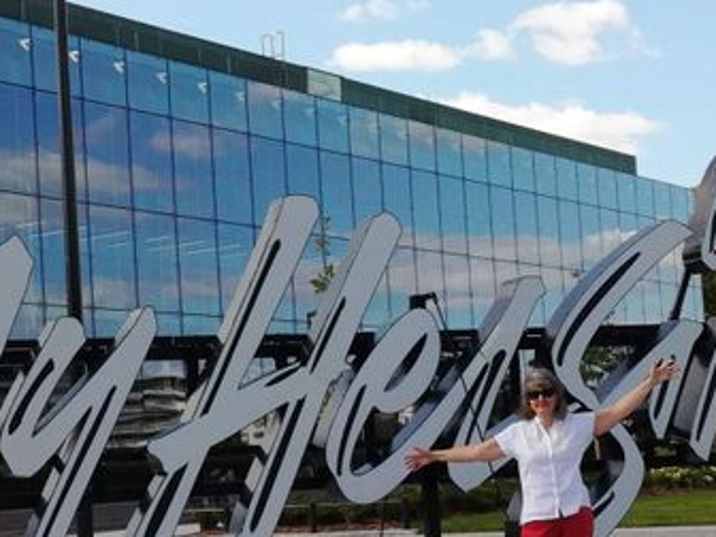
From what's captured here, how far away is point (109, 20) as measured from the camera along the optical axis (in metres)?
47.1

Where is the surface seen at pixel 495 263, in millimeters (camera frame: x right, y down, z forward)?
(4871, -183, 58590)

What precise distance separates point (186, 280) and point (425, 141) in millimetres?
12053

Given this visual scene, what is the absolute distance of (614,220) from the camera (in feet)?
218

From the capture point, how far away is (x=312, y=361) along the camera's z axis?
1260 centimetres

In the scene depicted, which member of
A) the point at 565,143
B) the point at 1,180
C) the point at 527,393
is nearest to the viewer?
the point at 527,393

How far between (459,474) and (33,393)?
3262 millimetres

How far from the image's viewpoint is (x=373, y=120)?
54822mm

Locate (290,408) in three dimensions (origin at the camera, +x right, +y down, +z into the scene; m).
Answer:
(-0.51, 1.06, 12.48)

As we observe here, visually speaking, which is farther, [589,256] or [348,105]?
[589,256]

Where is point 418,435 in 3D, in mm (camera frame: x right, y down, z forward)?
(478, 1319, 12954)

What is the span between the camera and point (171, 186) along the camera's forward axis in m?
48.1

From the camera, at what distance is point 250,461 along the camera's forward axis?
1269cm

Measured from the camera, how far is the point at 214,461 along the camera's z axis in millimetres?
12695

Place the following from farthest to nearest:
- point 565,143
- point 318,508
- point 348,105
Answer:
point 565,143
point 348,105
point 318,508

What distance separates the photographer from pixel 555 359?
44.8 feet

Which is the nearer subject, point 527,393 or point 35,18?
point 527,393

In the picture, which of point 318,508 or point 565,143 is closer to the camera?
point 318,508

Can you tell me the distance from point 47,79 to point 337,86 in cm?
1151

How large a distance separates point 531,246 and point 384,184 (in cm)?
854

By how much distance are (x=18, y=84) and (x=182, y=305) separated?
8024 mm

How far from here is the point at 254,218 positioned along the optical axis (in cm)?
5040

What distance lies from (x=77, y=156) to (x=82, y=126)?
155 centimetres
